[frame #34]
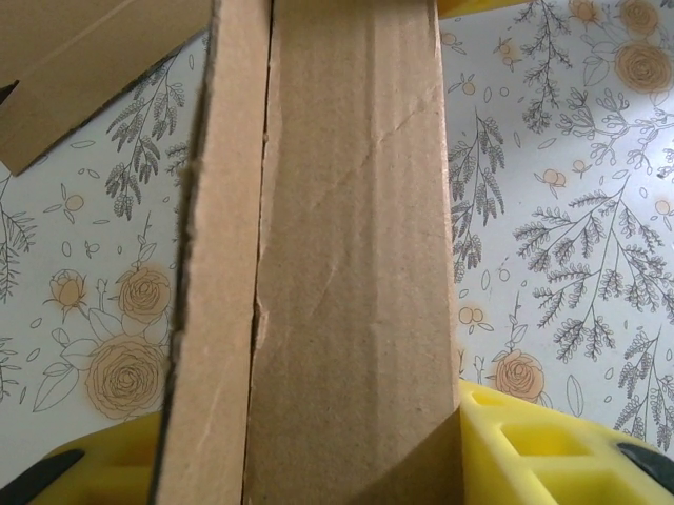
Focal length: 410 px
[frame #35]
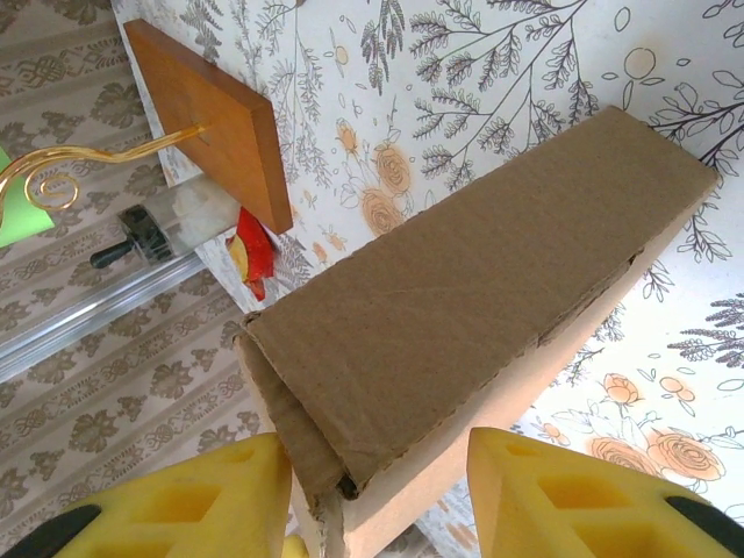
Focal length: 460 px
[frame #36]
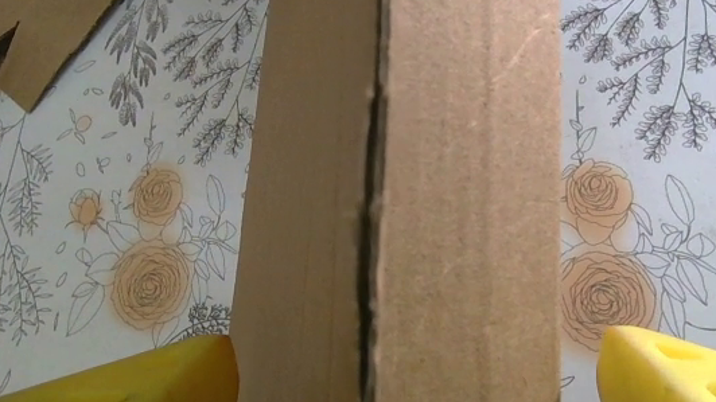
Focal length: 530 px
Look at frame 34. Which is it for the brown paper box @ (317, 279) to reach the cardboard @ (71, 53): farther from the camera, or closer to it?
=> farther
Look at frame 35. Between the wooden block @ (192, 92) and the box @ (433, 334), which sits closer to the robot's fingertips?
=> box
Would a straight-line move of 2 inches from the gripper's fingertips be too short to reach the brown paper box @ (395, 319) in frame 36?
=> No
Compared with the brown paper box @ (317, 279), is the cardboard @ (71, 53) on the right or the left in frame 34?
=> left
